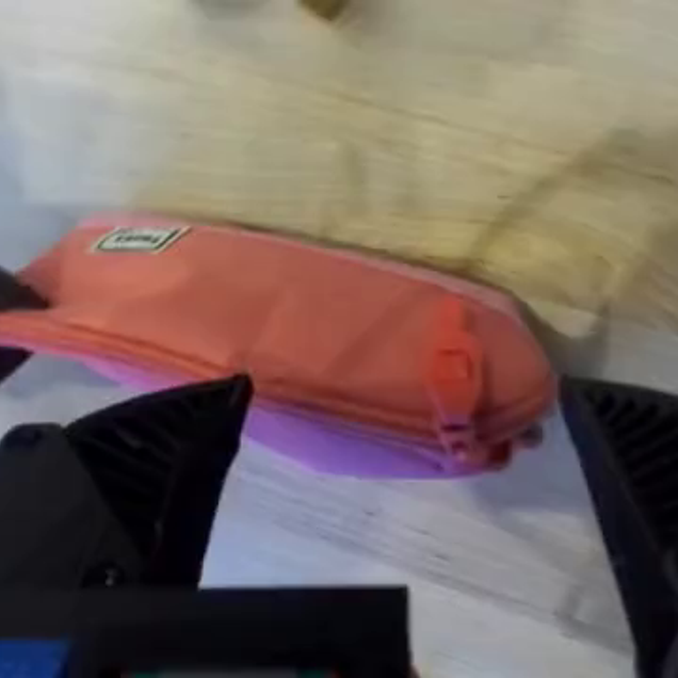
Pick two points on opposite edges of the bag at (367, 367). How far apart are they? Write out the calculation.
Physical span ≈ 19.7 cm
Edge pixels: (40, 292), (547, 409)
Span in pixels = sqrt((547 - 40)^2 + (409 - 292)^2) = 520 px
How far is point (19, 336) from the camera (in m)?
0.24
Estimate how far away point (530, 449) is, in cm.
29.2
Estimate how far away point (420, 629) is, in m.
0.32
